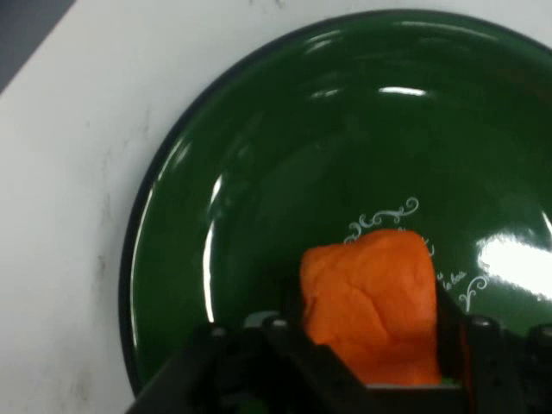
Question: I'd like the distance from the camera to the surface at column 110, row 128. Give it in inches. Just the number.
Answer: 9.2

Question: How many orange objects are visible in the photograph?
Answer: One orange object.

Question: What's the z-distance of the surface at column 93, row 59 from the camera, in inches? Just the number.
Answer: 9.4

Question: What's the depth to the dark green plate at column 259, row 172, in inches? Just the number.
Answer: 8.8

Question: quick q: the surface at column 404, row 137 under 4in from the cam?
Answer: Nope.

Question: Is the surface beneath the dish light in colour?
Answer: Yes, it is.

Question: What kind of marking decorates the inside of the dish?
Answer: It bears pale, curling scrollwork with some small lettering.

